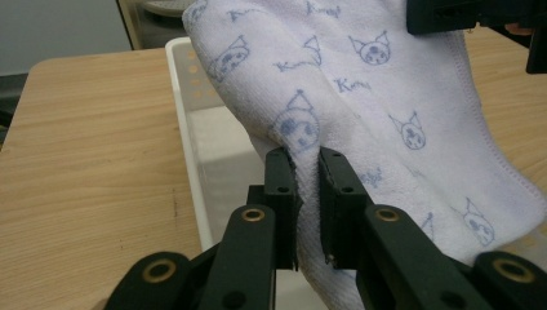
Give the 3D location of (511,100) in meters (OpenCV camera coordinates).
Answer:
(0.338, -0.078, 0.395)

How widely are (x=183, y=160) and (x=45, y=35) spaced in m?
1.17

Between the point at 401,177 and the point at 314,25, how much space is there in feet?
0.34

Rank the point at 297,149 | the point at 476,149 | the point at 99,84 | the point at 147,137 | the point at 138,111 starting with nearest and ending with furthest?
1. the point at 297,149
2. the point at 476,149
3. the point at 147,137
4. the point at 138,111
5. the point at 99,84

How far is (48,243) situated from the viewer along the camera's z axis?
8.40 inches

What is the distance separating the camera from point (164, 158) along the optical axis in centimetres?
27.6

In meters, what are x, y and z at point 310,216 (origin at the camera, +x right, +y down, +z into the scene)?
(0.013, 0.021, 0.097)

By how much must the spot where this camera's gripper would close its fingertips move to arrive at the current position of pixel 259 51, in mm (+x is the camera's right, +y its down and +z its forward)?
(-16, -52, 7)

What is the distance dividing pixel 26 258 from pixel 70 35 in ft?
3.89

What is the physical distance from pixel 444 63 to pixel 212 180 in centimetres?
20.6

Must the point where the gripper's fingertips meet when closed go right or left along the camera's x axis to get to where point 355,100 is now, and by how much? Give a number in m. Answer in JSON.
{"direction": "right", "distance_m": 0.038}

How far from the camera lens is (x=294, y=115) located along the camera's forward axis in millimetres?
106

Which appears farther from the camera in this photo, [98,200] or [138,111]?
[138,111]

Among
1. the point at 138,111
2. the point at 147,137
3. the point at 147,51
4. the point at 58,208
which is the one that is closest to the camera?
the point at 58,208

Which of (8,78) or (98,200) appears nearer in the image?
(98,200)

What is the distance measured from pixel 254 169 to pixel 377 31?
0.16 meters

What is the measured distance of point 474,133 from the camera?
187 mm

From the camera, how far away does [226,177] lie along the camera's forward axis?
265 millimetres

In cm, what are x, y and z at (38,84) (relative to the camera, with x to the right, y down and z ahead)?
(-28.5, -8.5, 33.5)

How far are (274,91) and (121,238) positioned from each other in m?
0.19

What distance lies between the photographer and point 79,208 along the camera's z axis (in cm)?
23.4

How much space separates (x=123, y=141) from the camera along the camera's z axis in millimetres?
287

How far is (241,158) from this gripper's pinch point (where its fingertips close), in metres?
0.17

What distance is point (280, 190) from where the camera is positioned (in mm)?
82

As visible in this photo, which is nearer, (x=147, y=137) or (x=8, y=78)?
(x=147, y=137)

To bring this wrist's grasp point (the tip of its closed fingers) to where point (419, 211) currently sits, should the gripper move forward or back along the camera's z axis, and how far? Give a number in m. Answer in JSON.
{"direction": "forward", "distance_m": 0.018}

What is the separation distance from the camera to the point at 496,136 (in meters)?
0.34
